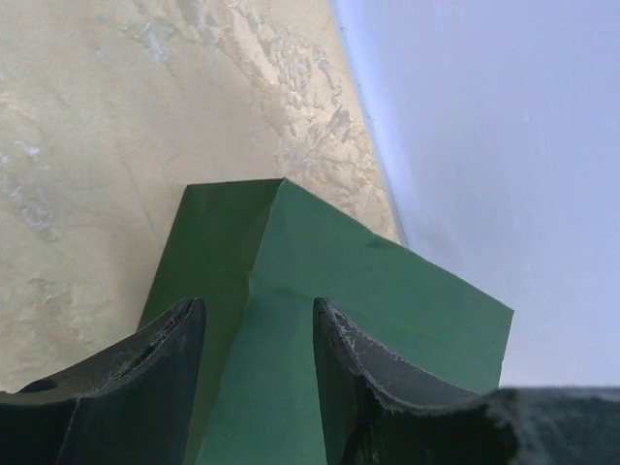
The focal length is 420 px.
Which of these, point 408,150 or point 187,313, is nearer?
point 187,313

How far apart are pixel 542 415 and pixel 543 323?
14.09 inches

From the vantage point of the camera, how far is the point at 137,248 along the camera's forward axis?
202 millimetres

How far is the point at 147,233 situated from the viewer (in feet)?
0.677

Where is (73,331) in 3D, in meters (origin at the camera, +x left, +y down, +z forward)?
(0.110, 0.046, 0.183)

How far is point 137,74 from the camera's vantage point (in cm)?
19.8

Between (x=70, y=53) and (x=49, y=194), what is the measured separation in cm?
6.3

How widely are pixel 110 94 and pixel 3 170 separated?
0.058 metres

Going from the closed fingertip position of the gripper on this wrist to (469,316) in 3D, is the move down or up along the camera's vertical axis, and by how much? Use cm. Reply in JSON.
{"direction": "down", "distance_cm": 2.7}

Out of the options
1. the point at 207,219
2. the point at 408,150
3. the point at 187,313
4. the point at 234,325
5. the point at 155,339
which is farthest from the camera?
the point at 408,150

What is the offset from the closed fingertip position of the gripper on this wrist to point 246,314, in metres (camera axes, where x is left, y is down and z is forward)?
(0.005, 0.005, 0.005)

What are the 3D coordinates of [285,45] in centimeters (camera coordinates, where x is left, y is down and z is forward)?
(1.6, -11.8, 26.2)

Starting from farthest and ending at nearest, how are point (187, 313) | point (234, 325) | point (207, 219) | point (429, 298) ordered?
point (429, 298) > point (207, 219) > point (234, 325) > point (187, 313)

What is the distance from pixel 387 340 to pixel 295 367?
0.063m

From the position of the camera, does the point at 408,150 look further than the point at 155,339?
Yes

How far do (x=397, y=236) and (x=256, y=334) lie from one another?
224 millimetres

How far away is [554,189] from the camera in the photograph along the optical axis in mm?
284

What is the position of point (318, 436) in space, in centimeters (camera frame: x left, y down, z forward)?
(-0.3, 8.6, 17.6)

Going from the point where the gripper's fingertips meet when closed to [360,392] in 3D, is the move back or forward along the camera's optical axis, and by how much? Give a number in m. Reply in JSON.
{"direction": "back", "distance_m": 0.076}

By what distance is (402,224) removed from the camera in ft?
1.209

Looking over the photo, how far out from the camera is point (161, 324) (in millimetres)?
108

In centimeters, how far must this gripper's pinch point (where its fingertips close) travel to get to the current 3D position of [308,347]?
3.8

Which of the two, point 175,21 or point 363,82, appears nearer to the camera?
point 175,21

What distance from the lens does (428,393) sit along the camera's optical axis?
0.069 metres

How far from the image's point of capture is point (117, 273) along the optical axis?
0.644 feet

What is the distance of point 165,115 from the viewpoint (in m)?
0.209

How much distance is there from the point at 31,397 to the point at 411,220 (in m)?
0.343
